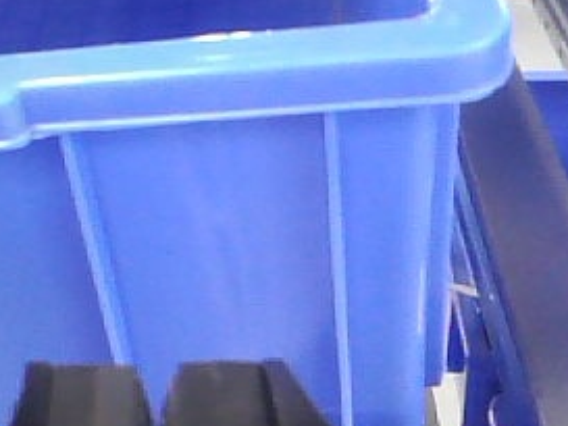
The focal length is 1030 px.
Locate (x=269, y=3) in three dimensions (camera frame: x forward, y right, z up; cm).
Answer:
(64.7, -0.9, 13.2)

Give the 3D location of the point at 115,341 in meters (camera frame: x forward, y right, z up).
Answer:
(0.305, -0.050, -0.038)

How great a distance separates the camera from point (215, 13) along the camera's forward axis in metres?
0.642

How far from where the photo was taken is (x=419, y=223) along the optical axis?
0.290m

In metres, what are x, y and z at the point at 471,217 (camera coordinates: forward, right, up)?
(0.449, 0.078, -0.001)

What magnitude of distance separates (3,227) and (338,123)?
9.7 cm

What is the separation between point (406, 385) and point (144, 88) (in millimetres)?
138

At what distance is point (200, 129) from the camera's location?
26.0 centimetres

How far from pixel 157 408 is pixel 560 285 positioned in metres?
0.165

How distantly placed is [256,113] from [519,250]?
19.8 cm

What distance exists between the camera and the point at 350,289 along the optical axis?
11.94 inches

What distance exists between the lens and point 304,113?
257mm

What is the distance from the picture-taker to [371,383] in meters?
0.329

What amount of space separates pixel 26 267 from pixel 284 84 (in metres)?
0.098

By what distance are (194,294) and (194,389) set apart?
197 millimetres

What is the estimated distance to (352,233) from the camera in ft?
0.946

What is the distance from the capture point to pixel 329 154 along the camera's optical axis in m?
0.265

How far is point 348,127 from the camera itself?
26.1cm
